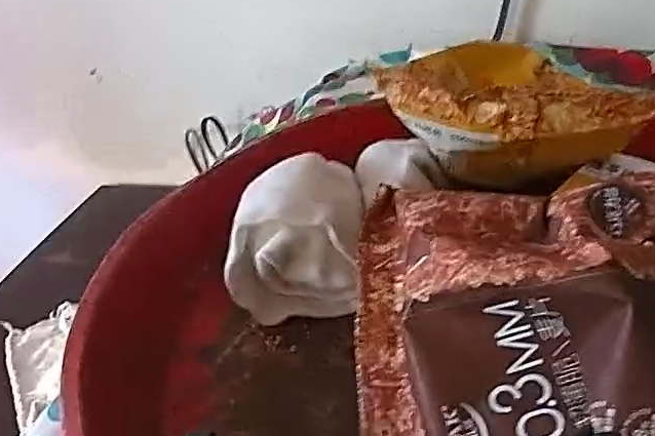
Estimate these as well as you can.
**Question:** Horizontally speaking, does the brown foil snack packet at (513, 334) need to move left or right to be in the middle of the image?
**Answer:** Left.

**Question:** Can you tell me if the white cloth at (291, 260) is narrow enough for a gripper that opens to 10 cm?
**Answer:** Yes.

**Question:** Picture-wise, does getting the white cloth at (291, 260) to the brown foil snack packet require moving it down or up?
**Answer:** Down.

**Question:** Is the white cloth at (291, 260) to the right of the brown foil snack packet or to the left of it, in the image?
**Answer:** Left.

